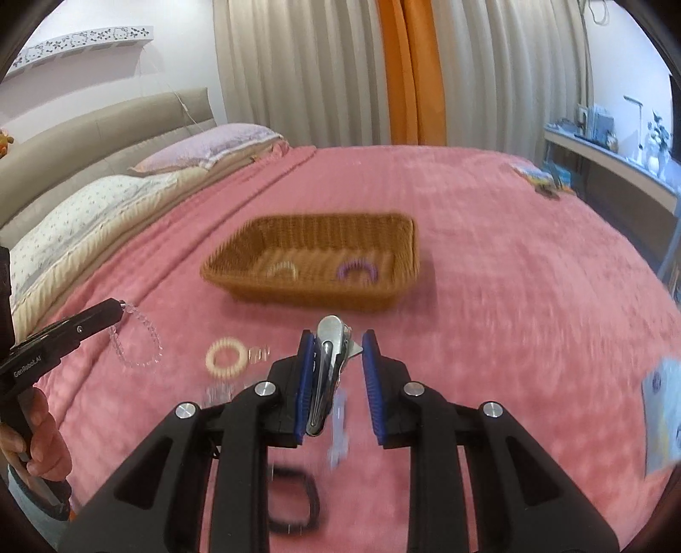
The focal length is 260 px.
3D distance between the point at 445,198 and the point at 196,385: 631 mm.
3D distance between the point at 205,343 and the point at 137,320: 177 mm.
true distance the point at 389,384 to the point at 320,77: 2140 mm.
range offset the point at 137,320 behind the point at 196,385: 97 mm.
